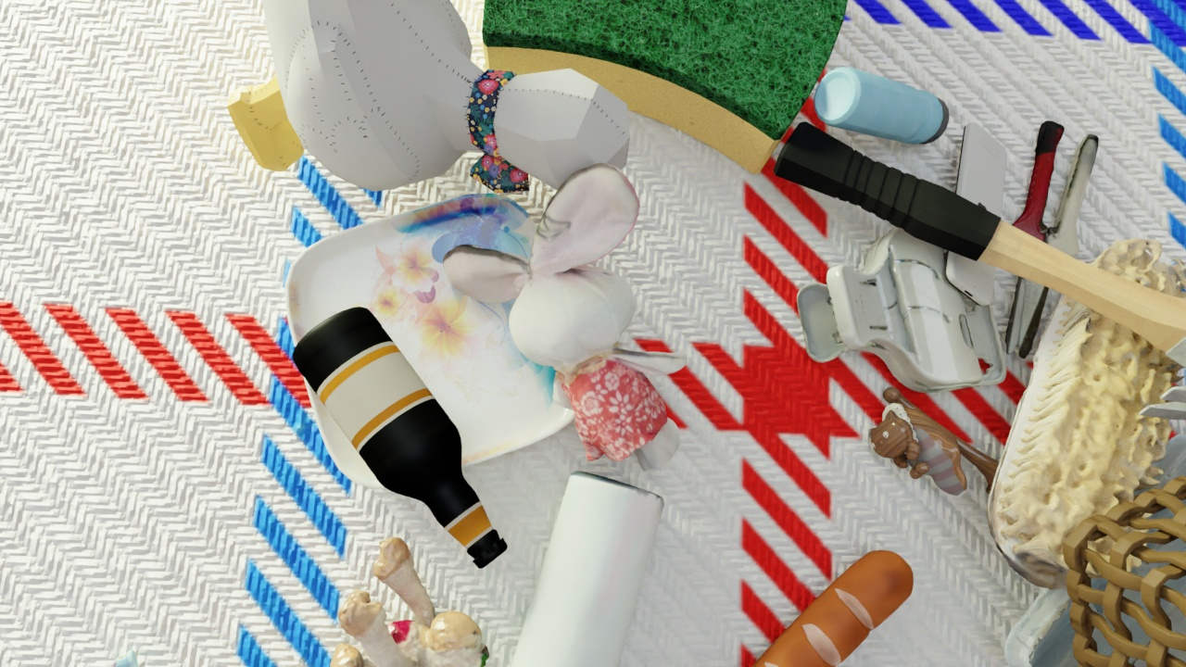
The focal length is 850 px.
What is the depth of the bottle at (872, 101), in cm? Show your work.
Opposite edges: (814, 91), (947, 122)
Real size: about 10.0 cm
Size in pixels = sqrt((947 - 814)^2 + (122 - 91)^2) = 137 px
Distance = focal length * real size / size in pixels = 850 * 10.0 / 137 = 62.0 cm
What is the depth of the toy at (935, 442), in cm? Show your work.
Opposite edges: (881, 414), (989, 491)
Real size: about 9.2 cm
Size in pixels = sqrt((989 - 881)^2 + (491 - 414)^2) = 133 px
Distance = focal length * real size / size in pixels = 850 * 9.2 / 133 = 58.8 cm
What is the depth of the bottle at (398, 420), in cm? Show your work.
Opposite edges: (319, 323), (494, 559)
Real size: about 18.7 cm
Size in pixels = sqrt((494 - 319)^2 + (559 - 323)^2) = 294 px
Distance = focal length * real size / size in pixels = 850 * 18.7 / 294 = 54.1 cm
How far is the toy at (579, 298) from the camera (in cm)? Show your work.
Opposite edges: (536, 228), (675, 452)
Real size: about 16.9 cm
Size in pixels = sqrt((675 - 536)^2 + (452 - 228)^2) = 264 px
Distance = focal length * real size / size in pixels = 850 * 16.9 / 264 = 54.4 cm
